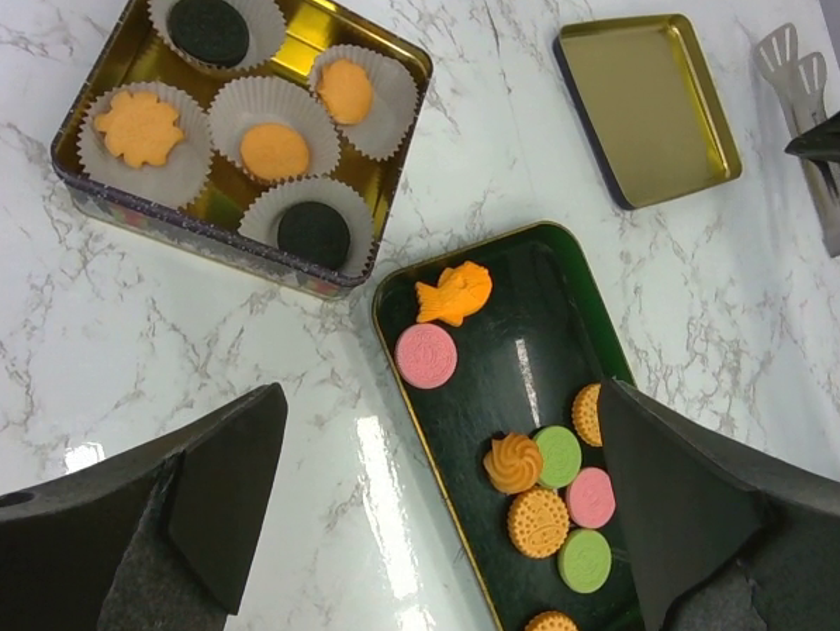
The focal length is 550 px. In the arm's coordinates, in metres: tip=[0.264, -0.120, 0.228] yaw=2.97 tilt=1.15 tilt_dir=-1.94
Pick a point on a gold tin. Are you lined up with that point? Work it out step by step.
Gold tin: pixel (211, 227)
Spot straight below the gripper: (303, 428)
Offset right in the picture ≈ -0.062 m
Offset up in the picture ≈ 0.101 m
Picture right, in the arm's axes = (cos(yaw), sin(yaw)) = (cos(2.97), sin(2.97)) = (-0.985, 0.171)
Picture up, in the arm's axes = (-sin(yaw), cos(yaw)) = (-0.171, -0.985)
Move = offset right * picture right + offset up * picture up = -0.062 * (-0.985, 0.171) + 0.101 * (-0.171, -0.985) = (0.044, -0.110) m
Goal = tip + move = (0.264, -0.120) + (0.044, -0.110) = (0.308, -0.230) m
Distance to move = sqrt(0.044^2 + (-0.110)^2) = 0.118 m
Lined up (within 0.02 m)? 0.118 >= 0.02, so no
